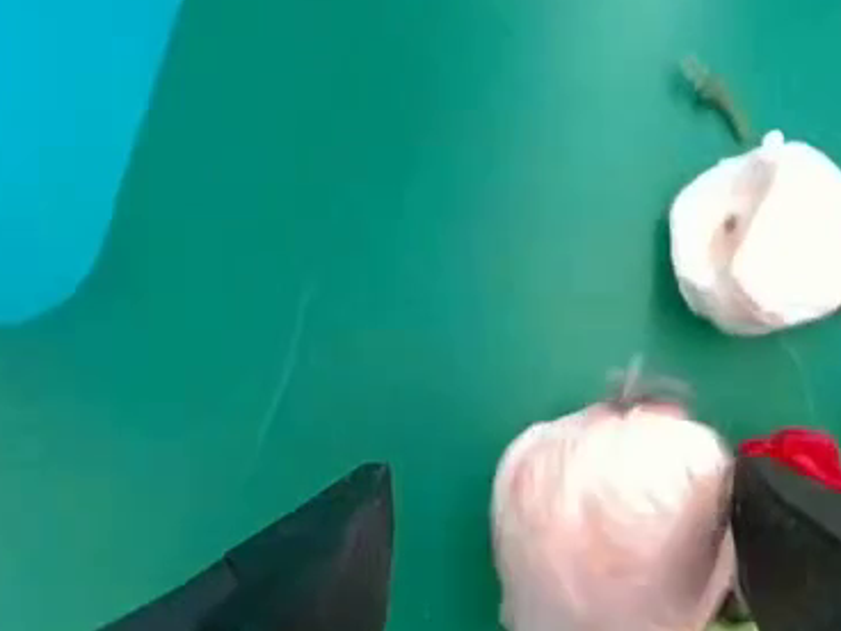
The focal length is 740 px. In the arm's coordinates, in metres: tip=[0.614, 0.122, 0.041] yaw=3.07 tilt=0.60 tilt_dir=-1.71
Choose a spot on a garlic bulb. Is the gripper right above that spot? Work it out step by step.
Garlic bulb: at (611, 563)
Going straight down, the gripper lands at: (547, 498)
Error right in the picture ≈ 0.007 m
Error up in the picture ≈ -0.009 m
Picture right, in the arm's axes = (cos(yaw), sin(yaw)) = (cos(3.07), sin(3.07)) = (-0.997, 0.072)
Picture up, in the arm's axes = (-sin(yaw), cos(yaw)) = (-0.072, -0.997)
Move = error right × picture right + error up × picture up = 0.007 × (-0.997, 0.072) + (-0.009) × (-0.072, -0.997) = (-0.006, 0.009) m
Goal = tip + move = (0.614, 0.122) + (-0.006, 0.009) = (0.608, 0.131) m
Length of the move = √((-0.006)² + 0.009²) = 0.011 m
Lined up (within 0.02 m)? 0.011 < 0.02, so yes
